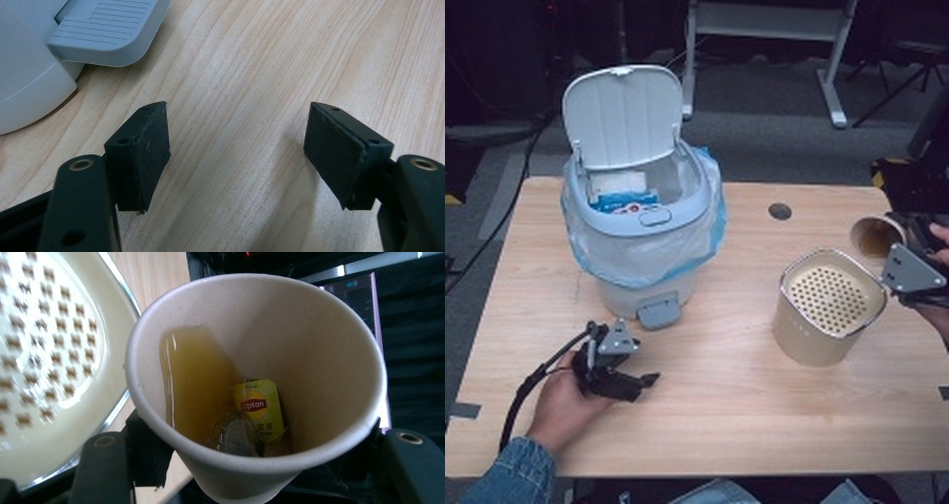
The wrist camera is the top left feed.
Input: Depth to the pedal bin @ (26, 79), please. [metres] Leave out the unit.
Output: 0.090
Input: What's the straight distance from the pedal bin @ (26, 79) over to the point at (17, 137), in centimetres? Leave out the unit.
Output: 3.5
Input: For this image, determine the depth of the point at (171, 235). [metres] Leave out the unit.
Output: 0.090
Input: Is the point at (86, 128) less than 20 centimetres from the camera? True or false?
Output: true
